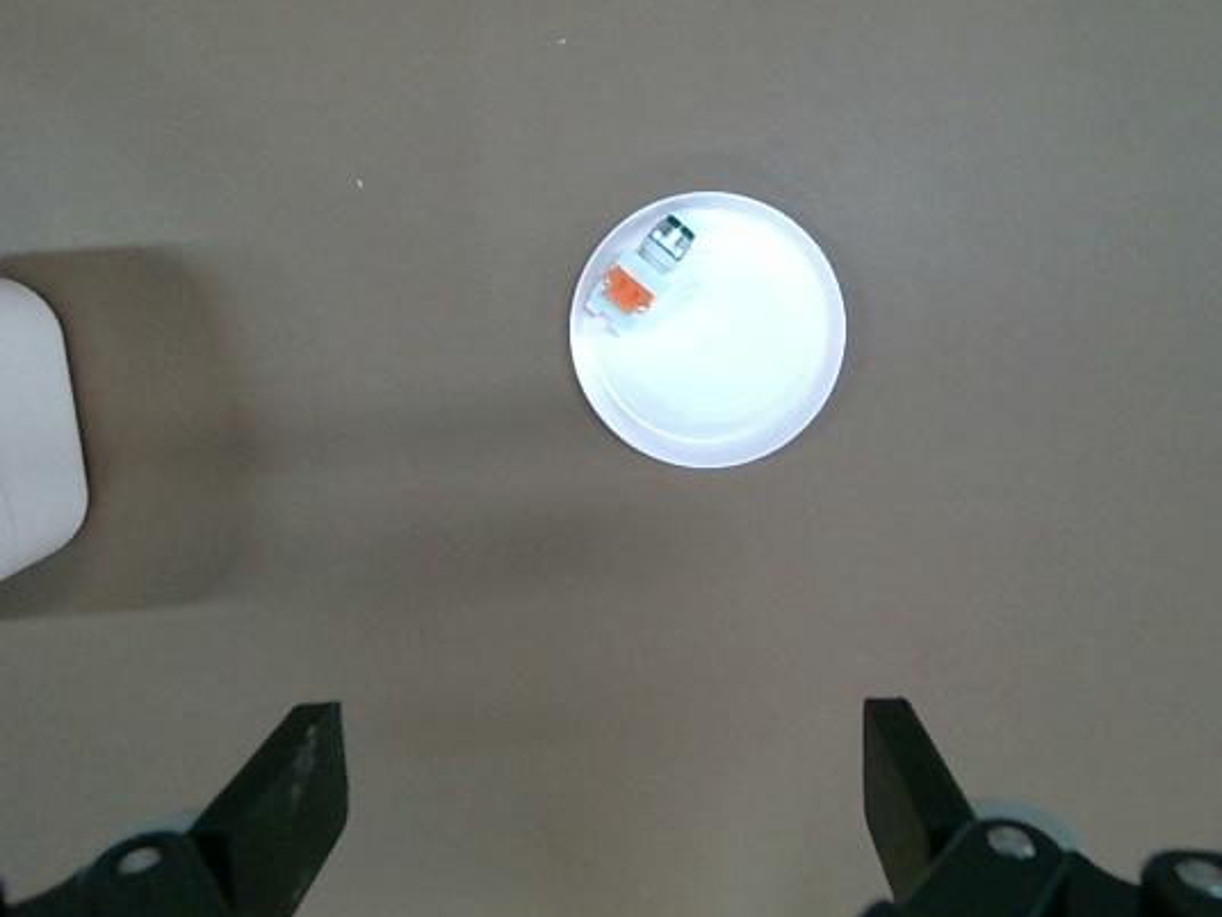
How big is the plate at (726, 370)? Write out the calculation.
True span ≈ 18.4 cm
Opposite edges: (707, 192), (707, 466)
Apparent span = 466 - 192 = 274 px
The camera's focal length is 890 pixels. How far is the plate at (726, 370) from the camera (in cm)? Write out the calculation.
Depth = focal length * true span / apparent span = 890 * 18.4 / 274 = 59.8 cm
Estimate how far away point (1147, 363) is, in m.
0.605
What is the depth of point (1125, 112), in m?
0.586
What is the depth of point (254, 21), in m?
0.590
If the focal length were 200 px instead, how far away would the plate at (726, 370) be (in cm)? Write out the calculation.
Depth = focal length * true span / apparent span = 200 * 18.4 / 274 = 13.4 cm
